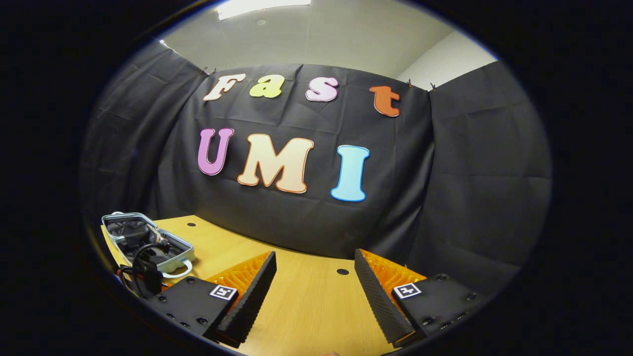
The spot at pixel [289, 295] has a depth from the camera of 397 mm.
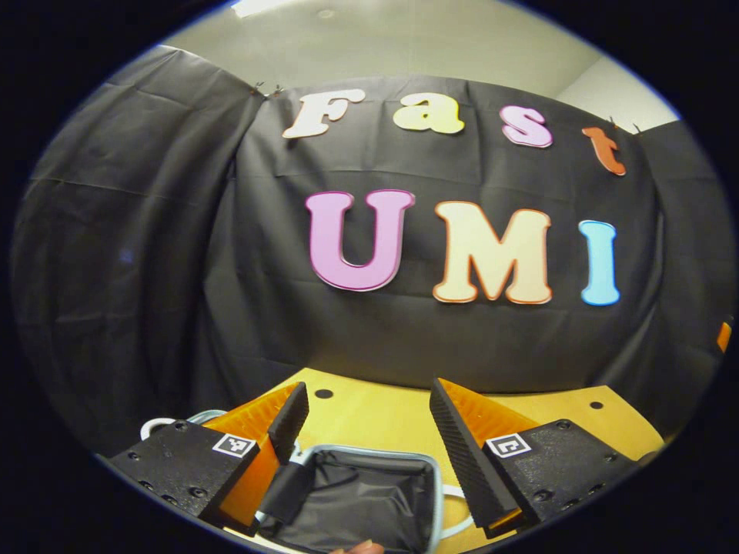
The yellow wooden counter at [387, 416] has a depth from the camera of 499 mm.
